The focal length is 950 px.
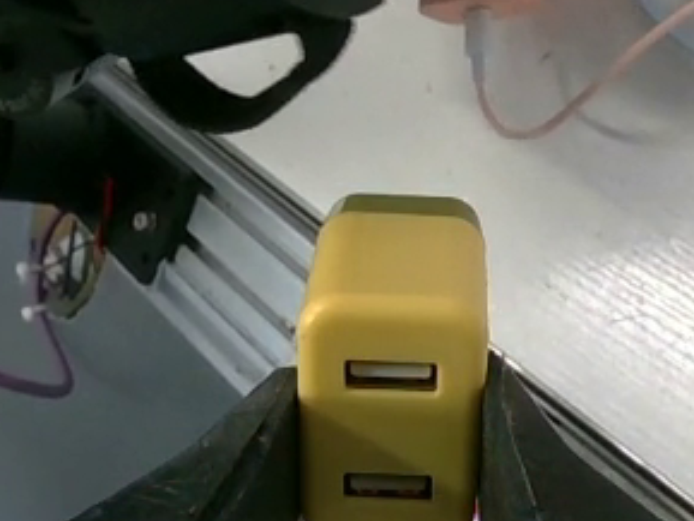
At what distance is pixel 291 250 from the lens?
1.505 ft

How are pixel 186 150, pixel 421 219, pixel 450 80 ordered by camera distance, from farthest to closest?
1. pixel 186 150
2. pixel 450 80
3. pixel 421 219

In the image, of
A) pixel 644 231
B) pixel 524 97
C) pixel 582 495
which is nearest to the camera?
pixel 582 495

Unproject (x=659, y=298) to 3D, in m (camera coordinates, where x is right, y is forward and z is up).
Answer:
(0.110, 0.325, -0.014)

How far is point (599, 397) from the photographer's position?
0.341m

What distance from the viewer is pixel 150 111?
546mm

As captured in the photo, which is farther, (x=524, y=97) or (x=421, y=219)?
(x=524, y=97)

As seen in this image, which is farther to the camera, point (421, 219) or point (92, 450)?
point (92, 450)

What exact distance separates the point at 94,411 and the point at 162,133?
0.566 ft

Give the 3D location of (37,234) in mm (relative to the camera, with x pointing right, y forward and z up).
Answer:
(-195, 614, 17)

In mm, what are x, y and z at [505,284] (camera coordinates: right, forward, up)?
(63, 372, -10)

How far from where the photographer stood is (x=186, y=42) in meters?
0.164

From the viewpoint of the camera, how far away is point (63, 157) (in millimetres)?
538

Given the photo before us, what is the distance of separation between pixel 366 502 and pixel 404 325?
2.6 cm

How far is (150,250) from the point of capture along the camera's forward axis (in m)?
0.524

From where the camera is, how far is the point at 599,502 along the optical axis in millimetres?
87

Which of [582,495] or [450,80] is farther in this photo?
[450,80]

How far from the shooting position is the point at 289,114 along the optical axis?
465mm

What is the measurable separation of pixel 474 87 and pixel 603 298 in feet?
0.345

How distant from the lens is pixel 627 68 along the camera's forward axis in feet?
1.104

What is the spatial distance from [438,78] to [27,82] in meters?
0.230

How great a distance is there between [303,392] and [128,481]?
0.442 meters
